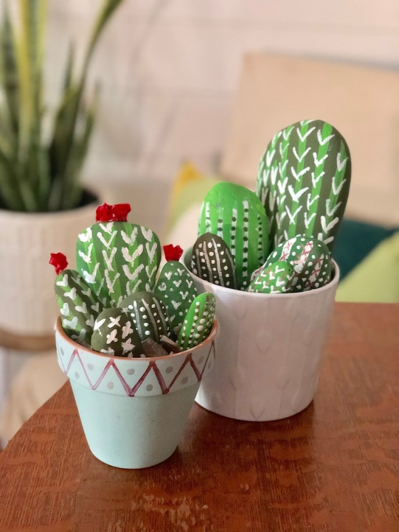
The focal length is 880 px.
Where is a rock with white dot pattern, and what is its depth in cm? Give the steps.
Location: (237, 226)
Opposite edges: (219, 182), (249, 282)
Apparent size = √((249 − 219)² + (282 − 182)²) = 104 px
Physical size ≈ 7.6 cm
Distance = focal length × physical size ÷ apparent size = 880 × 7.6 ÷ 104 = 64.3 cm
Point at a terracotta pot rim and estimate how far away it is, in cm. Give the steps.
Location: (136, 359)
Opposite edges: (56, 333), (211, 343)
Apparent size = √((211 − 56)² + (343 − 333)²) = 155 px
Physical size ≈ 9.9 cm
Distance = focal length × physical size ÷ apparent size = 880 × 9.9 ÷ 155 = 56.2 cm
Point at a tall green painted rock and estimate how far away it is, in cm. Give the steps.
Location: (305, 182)
Opposite edges: (299, 234), (311, 120)
Apparent size = √((311 − 299)² + (234 − 120)²) = 115 px
Physical size ≈ 8.4 cm
Distance = focal length × physical size ÷ apparent size = 880 × 8.4 ÷ 115 = 64.3 cm
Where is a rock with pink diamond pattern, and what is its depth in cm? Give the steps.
Location: (304, 261)
Opposite edges: (279, 245), (329, 279)
Apparent size = √((329 − 279)² + (279 − 245)²) = 60 px
Physical size ≈ 4.2 cm
Distance = focal length × physical size ÷ apparent size = 880 × 4.2 ÷ 60 = 61.6 cm
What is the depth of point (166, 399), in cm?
55.7
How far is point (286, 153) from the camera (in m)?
0.655
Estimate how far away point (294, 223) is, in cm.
65.0
